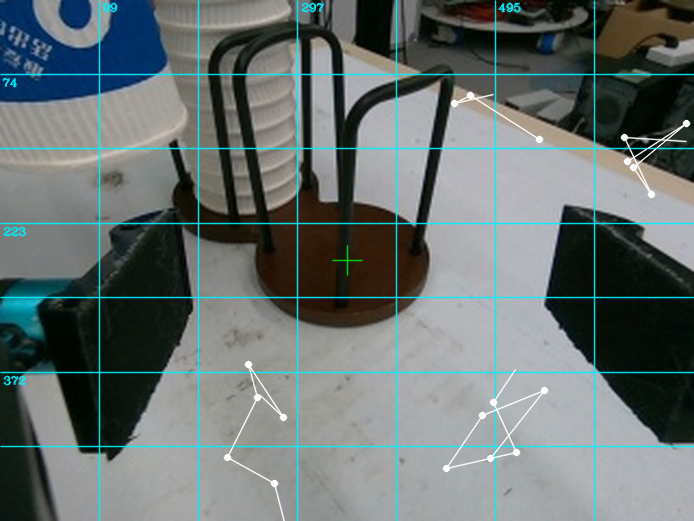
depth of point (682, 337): 7 centimetres
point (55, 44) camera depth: 14 centimetres
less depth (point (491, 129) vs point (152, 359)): Point (152, 359)
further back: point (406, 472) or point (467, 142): Point (467, 142)
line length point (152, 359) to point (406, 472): 15 centimetres
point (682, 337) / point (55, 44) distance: 18 centimetres
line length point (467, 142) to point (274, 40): 24 centimetres
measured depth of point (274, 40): 23 centimetres
